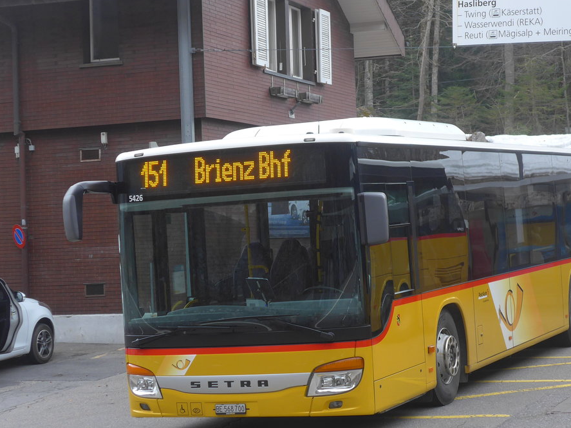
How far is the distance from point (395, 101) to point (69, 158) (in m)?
27.2

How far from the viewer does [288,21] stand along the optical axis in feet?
67.7

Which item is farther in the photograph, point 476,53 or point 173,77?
point 476,53

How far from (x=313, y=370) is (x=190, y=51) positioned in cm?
1017

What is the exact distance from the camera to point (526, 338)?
1214 centimetres

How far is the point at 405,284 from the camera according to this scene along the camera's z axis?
29.2ft

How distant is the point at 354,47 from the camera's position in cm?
2439

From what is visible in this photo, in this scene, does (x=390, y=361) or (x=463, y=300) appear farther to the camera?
(x=463, y=300)

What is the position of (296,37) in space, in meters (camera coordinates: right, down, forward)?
(0.24, -3.82, 21.30)

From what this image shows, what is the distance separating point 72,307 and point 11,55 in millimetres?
4875

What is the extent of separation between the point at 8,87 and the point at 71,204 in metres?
10.5

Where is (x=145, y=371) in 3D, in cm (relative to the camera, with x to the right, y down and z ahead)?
(-125, 140, 879)

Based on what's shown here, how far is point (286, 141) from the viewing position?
8462mm

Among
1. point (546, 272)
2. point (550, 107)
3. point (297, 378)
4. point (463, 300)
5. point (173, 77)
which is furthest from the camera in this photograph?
point (550, 107)

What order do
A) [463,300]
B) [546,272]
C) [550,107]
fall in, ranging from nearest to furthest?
1. [463,300]
2. [546,272]
3. [550,107]

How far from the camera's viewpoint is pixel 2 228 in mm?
18839

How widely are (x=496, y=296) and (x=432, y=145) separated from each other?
7.24 ft

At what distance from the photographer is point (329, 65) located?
71.9 feet

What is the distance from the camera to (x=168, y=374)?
8.64m

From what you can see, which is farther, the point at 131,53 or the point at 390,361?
the point at 131,53

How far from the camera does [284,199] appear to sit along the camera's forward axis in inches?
329

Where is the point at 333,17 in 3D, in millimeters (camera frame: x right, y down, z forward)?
(1109, -4566, 22872)

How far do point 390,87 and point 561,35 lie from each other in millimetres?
29062
